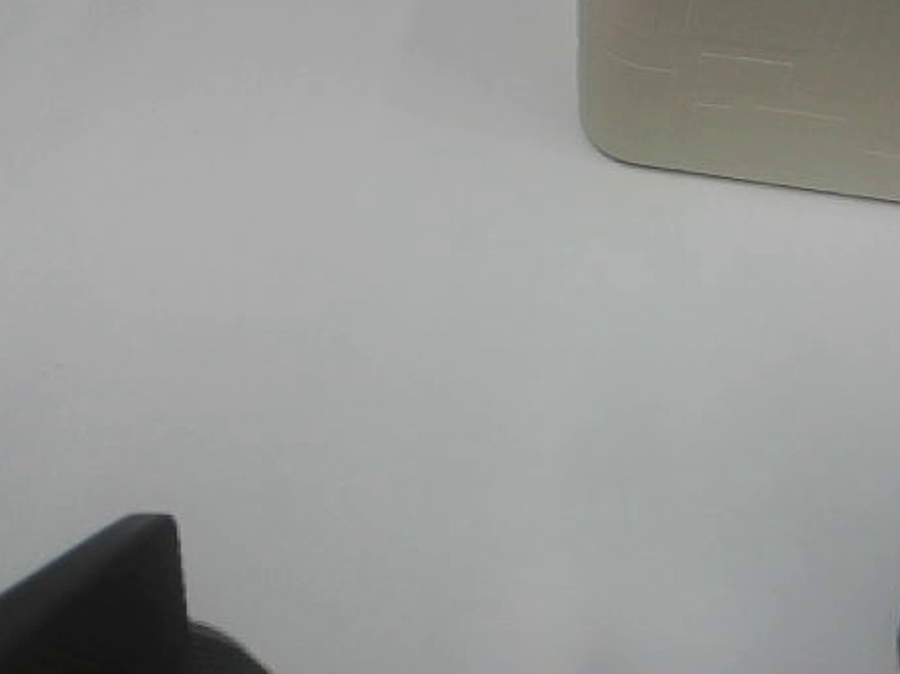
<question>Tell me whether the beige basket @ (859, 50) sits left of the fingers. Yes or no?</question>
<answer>no</answer>
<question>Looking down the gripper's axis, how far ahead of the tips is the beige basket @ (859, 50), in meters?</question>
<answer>roughly 0.216 m</answer>
